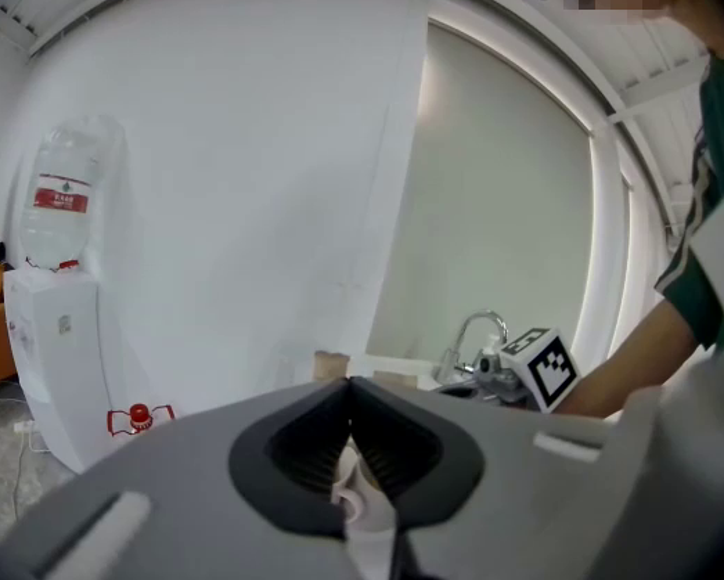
Is the distance from the camera to the surface at 456,288 smaller than the distance from the camera to the surface at 299,110? True or false?
False.
Camera-to-surface at 212,310 range? No need to be exact.
Roughly 52 centimetres.
How far off is the surface at 301,367 from whoever took this picture? No need to be exact.
Roughly 53 centimetres.
Find the depth of the surface at 280,89. No need to be exact.
Roughly 46 centimetres.
Range to the surface at 287,103? No need to be exact.
Roughly 47 centimetres.
Range to the surface at 367,252? No need to be exact.
Roughly 57 centimetres.
